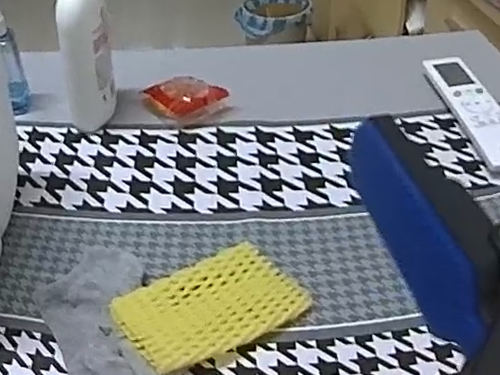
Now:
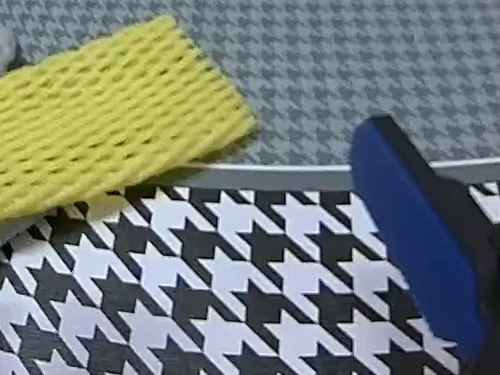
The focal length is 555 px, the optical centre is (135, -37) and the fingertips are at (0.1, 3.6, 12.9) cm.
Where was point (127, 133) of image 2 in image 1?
[239, 314]
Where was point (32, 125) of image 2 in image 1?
[179, 314]
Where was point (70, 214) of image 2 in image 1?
[204, 366]
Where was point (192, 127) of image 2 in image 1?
[276, 308]
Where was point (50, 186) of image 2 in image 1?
[201, 347]
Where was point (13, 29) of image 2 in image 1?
[132, 252]
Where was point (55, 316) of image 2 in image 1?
out of view
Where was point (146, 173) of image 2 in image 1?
[252, 337]
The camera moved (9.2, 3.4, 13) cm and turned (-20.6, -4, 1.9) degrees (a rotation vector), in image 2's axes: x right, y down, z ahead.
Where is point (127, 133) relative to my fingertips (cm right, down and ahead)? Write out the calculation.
In image 1: (239, 314)
Lens distortion: too large to triangulate
Depth ≈ 20.0 cm
Right of the camera ≈ -0.3 cm
Down from the camera ≈ 6.3 cm
From the fingertips = (right, down, depth) - fingertips = (-0.3, 6.3, 20.0) - (0.1, 3.6, 12.9) = (-0.4, 2.7, 7.1) cm
Between the fingers? no
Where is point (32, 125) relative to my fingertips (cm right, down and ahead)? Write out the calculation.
In image 1: (179, 314)
Lens distortion: too large to triangulate
Depth ≈ 20.3 cm
Right of the camera ≈ -3.9 cm
Down from the camera ≈ 6.2 cm
From the fingertips = (right, down, depth) - fingertips = (-3.9, 6.2, 20.3) - (0.1, 3.6, 12.9) = (-4.0, 2.6, 7.4) cm
Between the fingers? no
